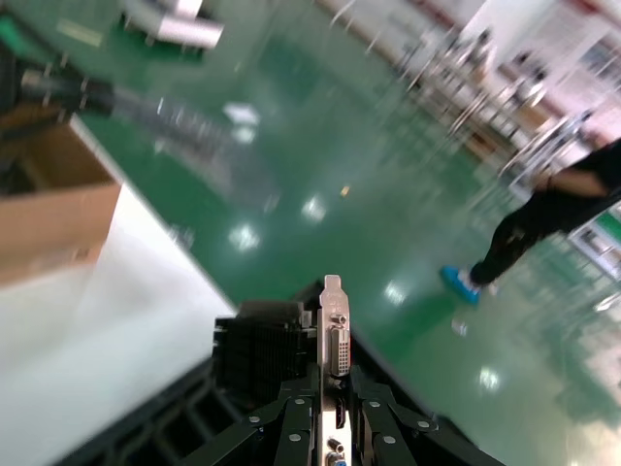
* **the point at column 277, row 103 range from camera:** 10.7 feet
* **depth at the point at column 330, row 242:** 7.5 feet
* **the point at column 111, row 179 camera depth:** 1.6 feet
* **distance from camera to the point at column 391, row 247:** 8.7 feet
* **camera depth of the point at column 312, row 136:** 10.5 feet
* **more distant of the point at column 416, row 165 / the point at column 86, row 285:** the point at column 416, row 165
